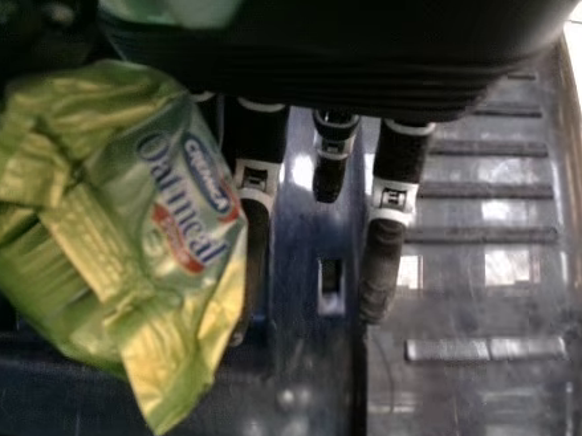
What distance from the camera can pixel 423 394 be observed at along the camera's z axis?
6.25 inches

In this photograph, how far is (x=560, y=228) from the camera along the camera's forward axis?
0.553ft

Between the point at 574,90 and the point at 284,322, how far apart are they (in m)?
0.16

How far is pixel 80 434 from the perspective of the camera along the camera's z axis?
192 millimetres

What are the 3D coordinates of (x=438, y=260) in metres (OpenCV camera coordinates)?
(0.052, 0.015, 0.168)

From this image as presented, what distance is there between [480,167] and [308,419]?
119 millimetres

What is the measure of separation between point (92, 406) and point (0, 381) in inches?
2.01

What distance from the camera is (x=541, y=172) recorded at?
173 millimetres

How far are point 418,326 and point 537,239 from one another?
5.7cm

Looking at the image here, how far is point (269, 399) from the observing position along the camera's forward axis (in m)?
0.19

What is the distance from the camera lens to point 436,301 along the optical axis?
0.543ft

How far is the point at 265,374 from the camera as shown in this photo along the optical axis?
0.19m

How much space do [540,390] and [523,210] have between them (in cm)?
6.8

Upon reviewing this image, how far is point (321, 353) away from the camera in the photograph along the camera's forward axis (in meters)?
0.19

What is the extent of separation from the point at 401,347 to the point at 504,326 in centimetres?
3.9

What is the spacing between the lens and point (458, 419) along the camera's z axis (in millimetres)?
156

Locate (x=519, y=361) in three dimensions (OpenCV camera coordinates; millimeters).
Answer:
(82, 52, 159)

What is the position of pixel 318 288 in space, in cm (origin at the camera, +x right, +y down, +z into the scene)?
(1.1, 2.9, 19.6)
